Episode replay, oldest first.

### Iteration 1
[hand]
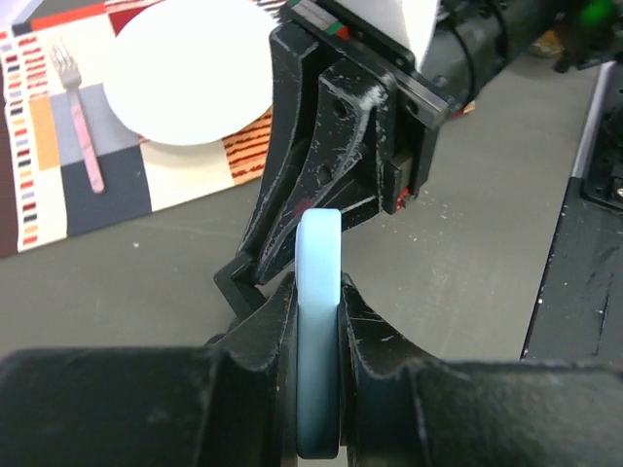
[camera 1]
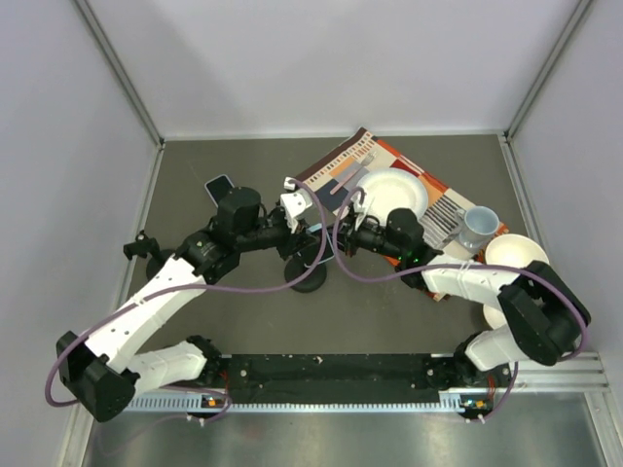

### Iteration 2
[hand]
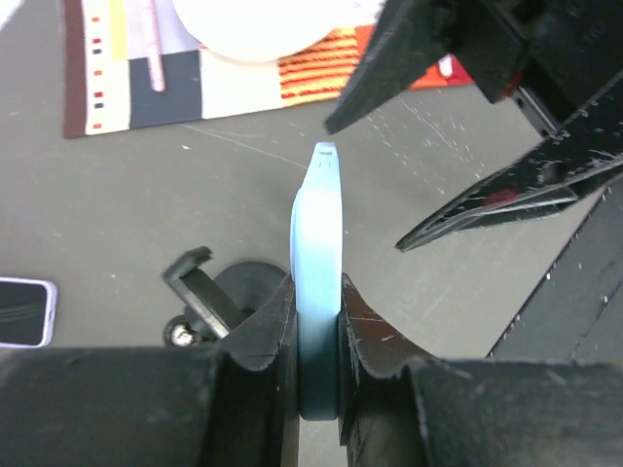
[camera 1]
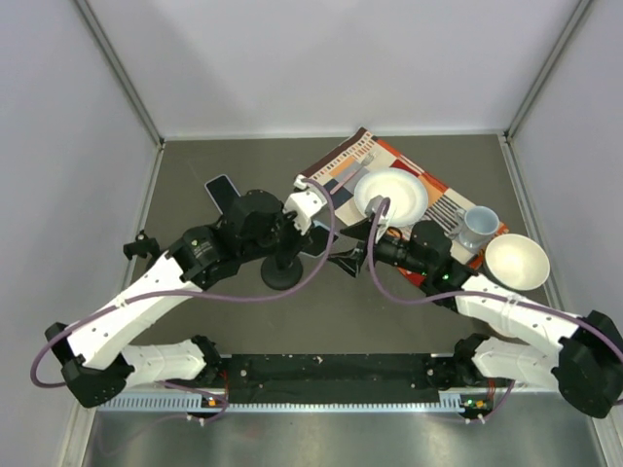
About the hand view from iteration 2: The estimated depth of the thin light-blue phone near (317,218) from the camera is 10 cm.
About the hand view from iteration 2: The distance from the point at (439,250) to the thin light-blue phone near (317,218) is 33 cm.
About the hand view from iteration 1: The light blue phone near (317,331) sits 10 cm from the camera.
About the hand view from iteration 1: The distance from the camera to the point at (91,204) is 41 cm.
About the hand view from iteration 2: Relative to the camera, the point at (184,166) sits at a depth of 44 cm.
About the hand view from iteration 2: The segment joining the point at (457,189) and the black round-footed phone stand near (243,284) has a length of 25 cm.
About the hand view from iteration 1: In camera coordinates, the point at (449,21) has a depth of 16 cm.
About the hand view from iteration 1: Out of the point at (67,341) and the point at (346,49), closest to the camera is the point at (346,49).
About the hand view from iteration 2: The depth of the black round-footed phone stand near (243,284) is 41 cm.
